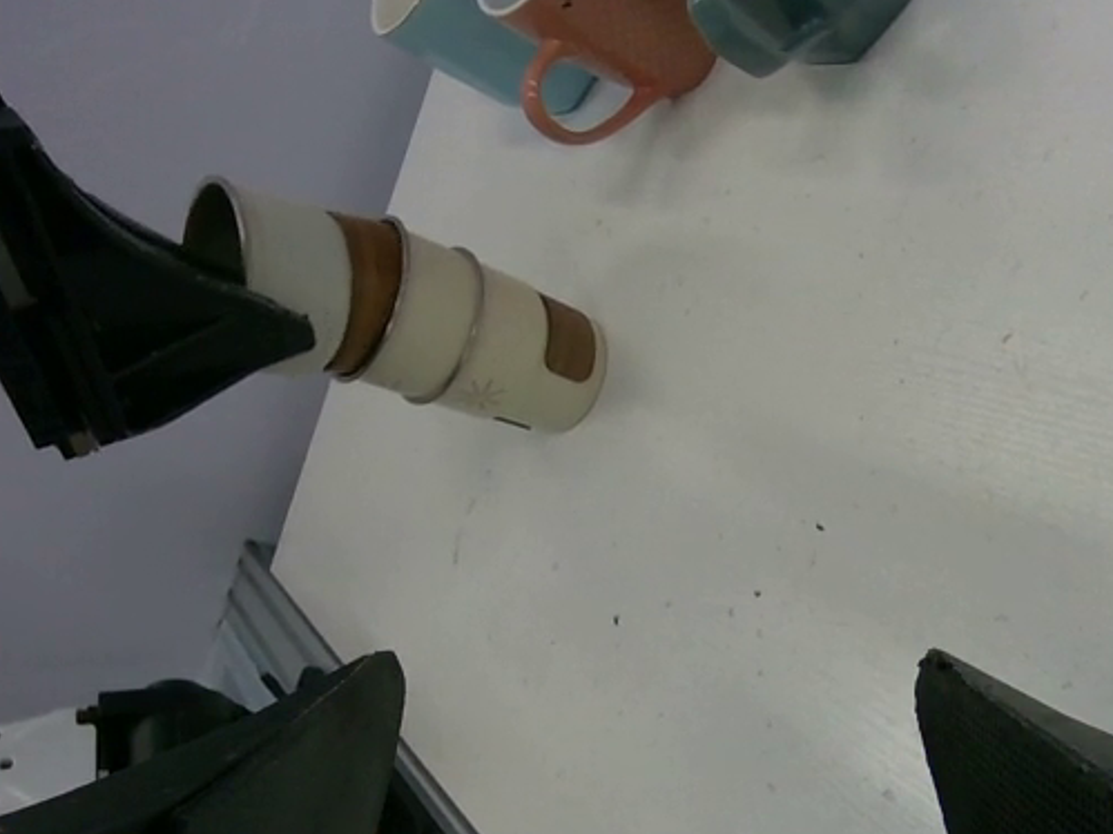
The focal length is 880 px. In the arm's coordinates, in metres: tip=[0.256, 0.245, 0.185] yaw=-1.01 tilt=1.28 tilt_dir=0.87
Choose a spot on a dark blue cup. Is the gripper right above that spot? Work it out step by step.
Dark blue cup: pixel (761, 32)
Where the gripper would land: (1063, 711)
Error right in the picture ≈ -0.045 m
Error up in the picture ≈ 0.235 m
Picture right, in the arm's axes = (cos(yaw), sin(yaw)) = (cos(-1.01), sin(-1.01)) = (0.532, -0.847)
Picture up, in the arm's axes = (-sin(yaw), cos(yaw)) = (0.847, 0.532)
Move = error right × picture right + error up × picture up = -0.045 × (0.532, -0.847) + 0.235 × (0.847, 0.532) = (0.175, 0.163) m
Goal = tip + move = (0.256, 0.245) + (0.175, 0.163) = (0.431, 0.408) m
Length of the move = √(0.175² + 0.163²) = 0.239 m
Lined up (within 0.02 m)? 0.239 ≥ 0.02, so no
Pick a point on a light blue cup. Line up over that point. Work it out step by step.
Light blue cup: pixel (444, 27)
Where the gripper would land: (1063, 711)
Error right in the picture ≈ -0.224 m
Error up in the picture ≈ 0.350 m
Picture right, in the arm's axes = (cos(yaw), sin(yaw)) = (cos(-1.01), sin(-1.01)) = (0.532, -0.847)
Picture up, in the arm's axes = (-sin(yaw), cos(yaw)) = (0.847, 0.532)
Move = error right × picture right + error up × picture up = -0.224 × (0.532, -0.847) + 0.350 × (0.847, 0.532) = (0.177, 0.376) m
Goal = tip + move = (0.256, 0.245) + (0.177, 0.376) = (0.433, 0.621) m
Length of the move = √(0.177² + 0.376²) = 0.416 m
Lined up before moving (within 0.02 m)? 0.416 ≥ 0.02, so no
